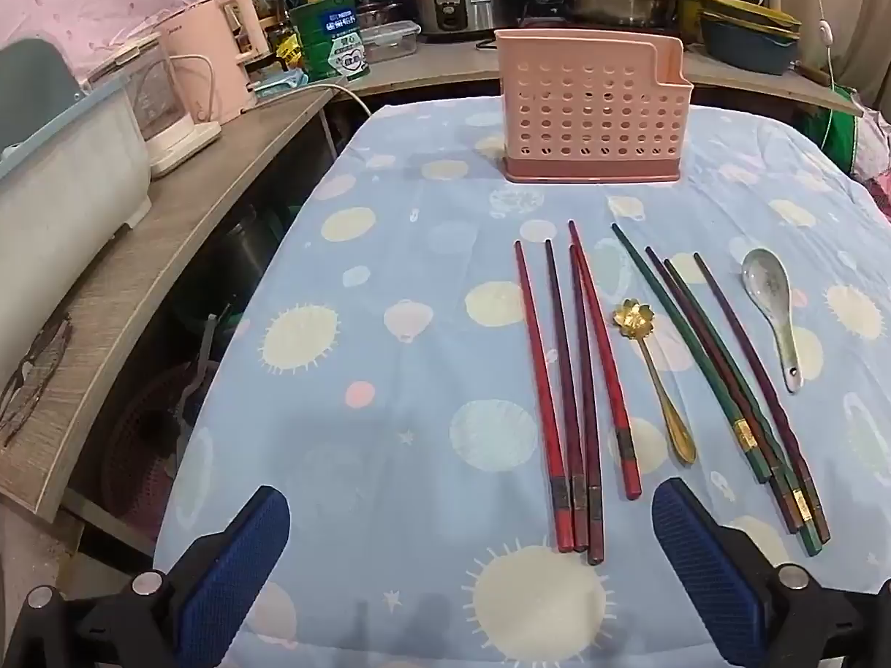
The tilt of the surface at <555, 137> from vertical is 1 deg.
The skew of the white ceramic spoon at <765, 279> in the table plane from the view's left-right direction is 84 deg.
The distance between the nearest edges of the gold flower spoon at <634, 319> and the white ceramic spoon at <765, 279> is 86 mm.
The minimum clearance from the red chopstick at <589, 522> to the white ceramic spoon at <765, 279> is 132 mm.
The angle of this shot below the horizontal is 48 deg.
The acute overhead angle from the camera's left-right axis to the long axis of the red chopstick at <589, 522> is 83 deg.
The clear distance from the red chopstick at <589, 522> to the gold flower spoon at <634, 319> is 19 mm.
